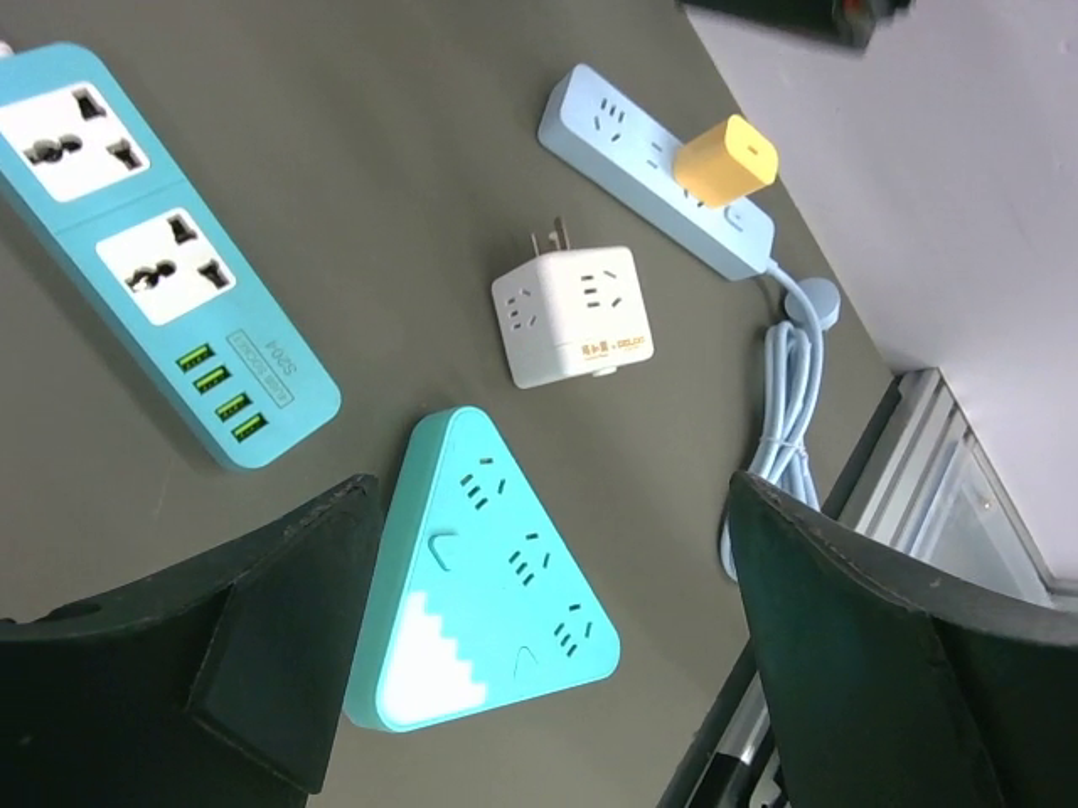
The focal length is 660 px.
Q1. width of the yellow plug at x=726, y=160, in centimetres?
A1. 5.1 centimetres

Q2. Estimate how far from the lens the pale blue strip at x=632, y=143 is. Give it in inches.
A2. 14.8 inches

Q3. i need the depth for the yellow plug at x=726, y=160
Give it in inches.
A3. 14.3 inches

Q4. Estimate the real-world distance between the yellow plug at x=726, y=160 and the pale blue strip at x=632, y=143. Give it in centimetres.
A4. 5.4 centimetres

